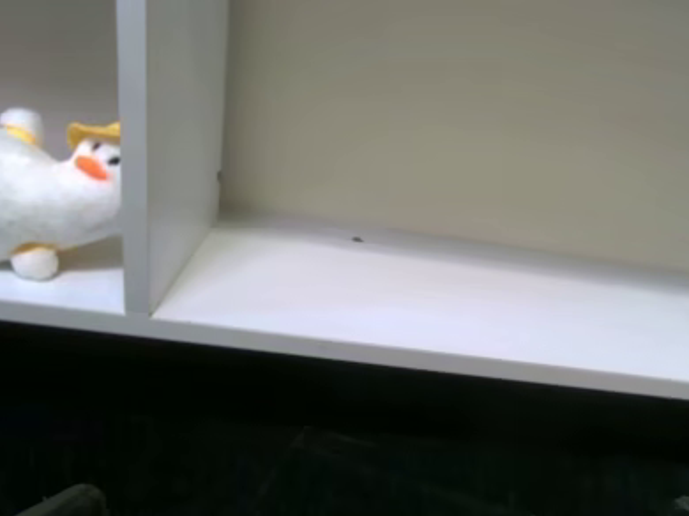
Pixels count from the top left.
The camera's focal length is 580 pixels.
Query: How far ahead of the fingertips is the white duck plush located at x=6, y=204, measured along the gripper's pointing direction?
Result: 210 millimeters more.
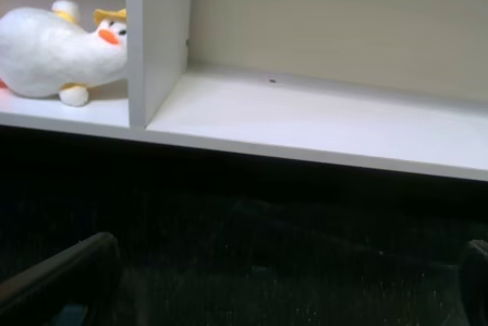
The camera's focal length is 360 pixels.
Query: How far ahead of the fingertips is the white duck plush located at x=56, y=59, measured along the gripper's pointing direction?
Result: 210 millimeters more.
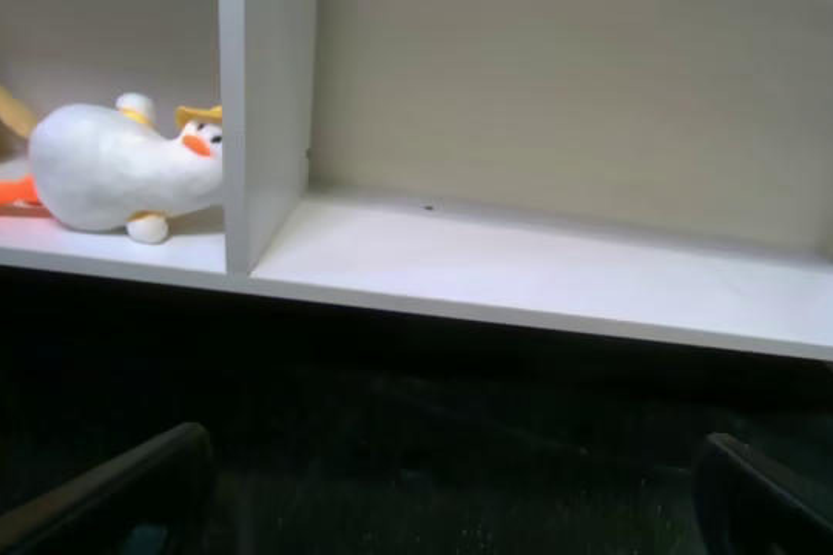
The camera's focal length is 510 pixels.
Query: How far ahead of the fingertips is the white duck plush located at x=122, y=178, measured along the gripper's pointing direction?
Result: 210 millimeters more.
